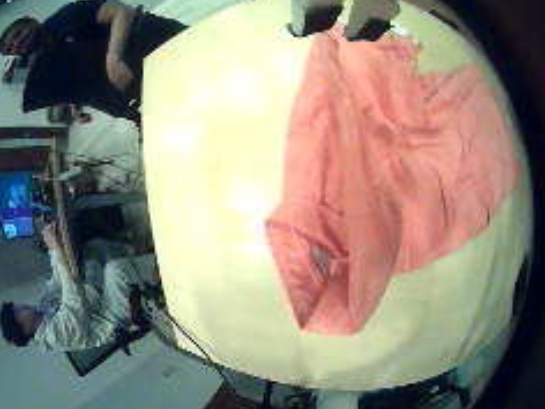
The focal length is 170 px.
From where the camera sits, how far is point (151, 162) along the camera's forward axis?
28.6 centimetres

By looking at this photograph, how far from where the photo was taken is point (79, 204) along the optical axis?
0.539m

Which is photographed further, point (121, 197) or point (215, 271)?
point (121, 197)

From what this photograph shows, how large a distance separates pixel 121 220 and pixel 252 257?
6.421ft

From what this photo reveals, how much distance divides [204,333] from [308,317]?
29.5 cm

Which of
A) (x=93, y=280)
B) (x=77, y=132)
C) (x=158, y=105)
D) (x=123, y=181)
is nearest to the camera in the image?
(x=158, y=105)

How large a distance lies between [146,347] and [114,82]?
2.387m

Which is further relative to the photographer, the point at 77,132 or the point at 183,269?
the point at 77,132

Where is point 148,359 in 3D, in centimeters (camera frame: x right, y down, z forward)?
(-117.0, 164.1, 104.6)

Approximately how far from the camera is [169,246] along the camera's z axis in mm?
293

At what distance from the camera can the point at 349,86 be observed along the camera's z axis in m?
0.173

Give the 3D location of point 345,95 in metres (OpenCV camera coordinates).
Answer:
(0.082, -0.113, 0.167)

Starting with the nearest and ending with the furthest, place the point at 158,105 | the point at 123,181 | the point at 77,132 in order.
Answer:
the point at 158,105
the point at 123,181
the point at 77,132

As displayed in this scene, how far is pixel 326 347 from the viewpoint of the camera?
9.26 inches

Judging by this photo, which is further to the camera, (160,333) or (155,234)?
(160,333)

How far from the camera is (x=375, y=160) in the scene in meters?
0.163

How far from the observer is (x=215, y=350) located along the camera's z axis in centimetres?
29.5

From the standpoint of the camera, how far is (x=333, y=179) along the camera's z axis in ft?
0.673

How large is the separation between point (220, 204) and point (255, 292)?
0.152 metres

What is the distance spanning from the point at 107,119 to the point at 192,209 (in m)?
2.385

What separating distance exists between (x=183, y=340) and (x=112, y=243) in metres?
1.127

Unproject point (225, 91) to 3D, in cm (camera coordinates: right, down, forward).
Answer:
(-6.3, -17.8, 23.7)

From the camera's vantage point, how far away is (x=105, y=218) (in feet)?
4.012
